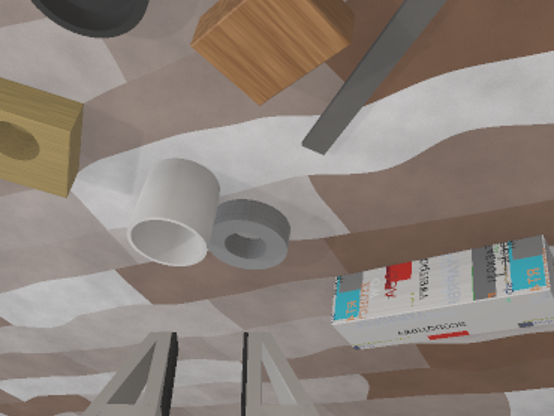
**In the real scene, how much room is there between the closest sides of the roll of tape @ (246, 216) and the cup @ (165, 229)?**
approximately 4 mm

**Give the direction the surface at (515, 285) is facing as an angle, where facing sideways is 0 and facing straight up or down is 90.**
approximately 0 deg

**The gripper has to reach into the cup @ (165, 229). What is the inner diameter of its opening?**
approximately 48 mm

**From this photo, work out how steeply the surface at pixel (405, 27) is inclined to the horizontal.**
approximately 0 deg

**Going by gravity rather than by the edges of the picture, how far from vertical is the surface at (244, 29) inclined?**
approximately 90 deg

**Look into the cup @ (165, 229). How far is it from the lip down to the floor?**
approximately 48 mm

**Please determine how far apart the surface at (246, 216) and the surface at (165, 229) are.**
approximately 59 mm

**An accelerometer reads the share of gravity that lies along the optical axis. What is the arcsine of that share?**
approximately 39 deg

